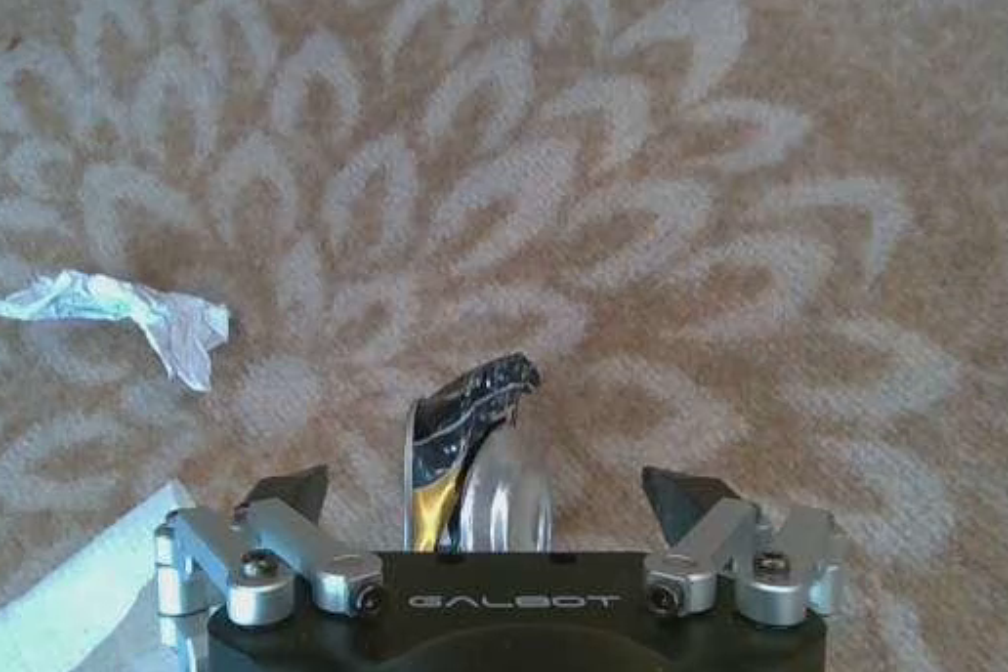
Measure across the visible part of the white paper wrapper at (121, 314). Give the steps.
Real size ~ 7.2 cm
Edge pixels: (34, 282), (211, 349)
Size in the image = sqrt((211 - 34)**2 + (349 - 282)**2) = 189 px
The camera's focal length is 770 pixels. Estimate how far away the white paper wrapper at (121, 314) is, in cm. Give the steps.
Distance = focal length * real size / size in the image = 770 * 7.2 / 189 = 29.3 cm
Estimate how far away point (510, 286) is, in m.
0.278
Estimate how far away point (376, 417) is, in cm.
27.0
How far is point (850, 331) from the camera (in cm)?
25.6
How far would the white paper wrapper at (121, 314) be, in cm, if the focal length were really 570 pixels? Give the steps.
Distance = focal length * real size / size in the image = 570 * 7.2 / 189 = 21.7 cm
